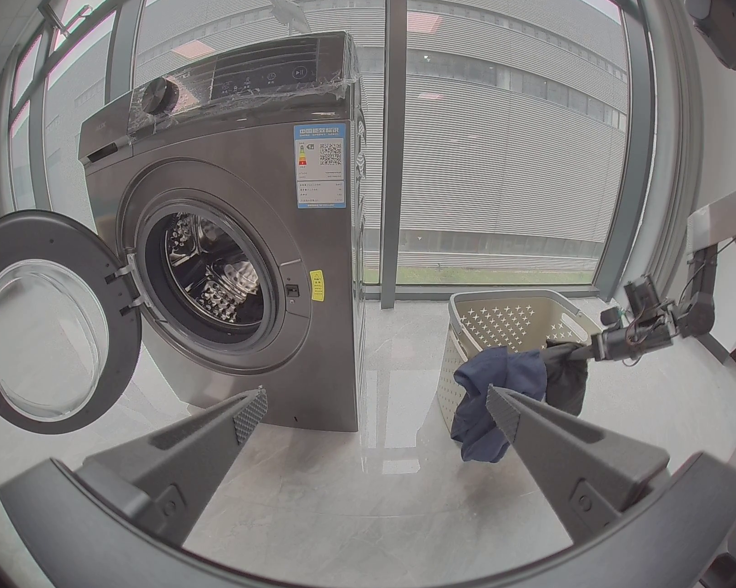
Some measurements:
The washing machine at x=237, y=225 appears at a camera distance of 32.8 centimeters.
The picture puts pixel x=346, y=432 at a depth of 62.0 centimeters.
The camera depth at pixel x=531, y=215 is 105.7 centimeters.
